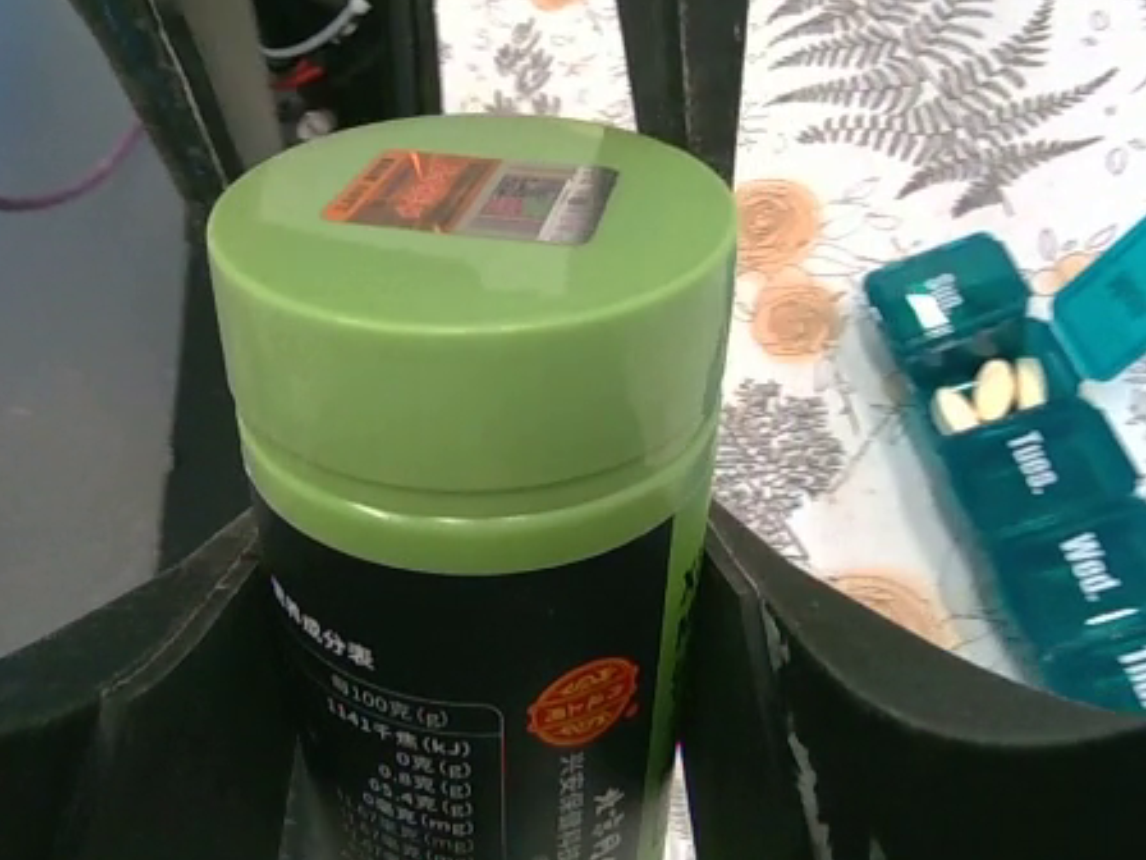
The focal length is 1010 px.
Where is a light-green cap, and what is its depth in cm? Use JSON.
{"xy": [441, 351], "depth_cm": 7.6}
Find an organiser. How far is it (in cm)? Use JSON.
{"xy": [1091, 579], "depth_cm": 23.0}
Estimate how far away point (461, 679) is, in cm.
9.4
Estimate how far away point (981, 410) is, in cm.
27.5
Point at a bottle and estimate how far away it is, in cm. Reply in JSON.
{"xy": [477, 305], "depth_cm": 7.7}
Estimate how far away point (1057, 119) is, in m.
0.318
